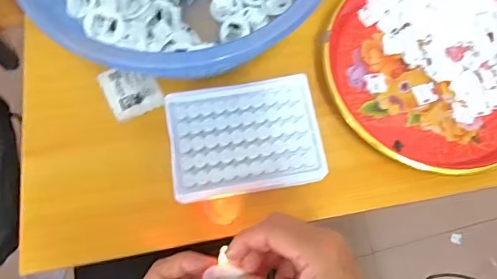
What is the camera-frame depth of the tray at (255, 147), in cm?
39.0
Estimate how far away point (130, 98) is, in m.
0.414
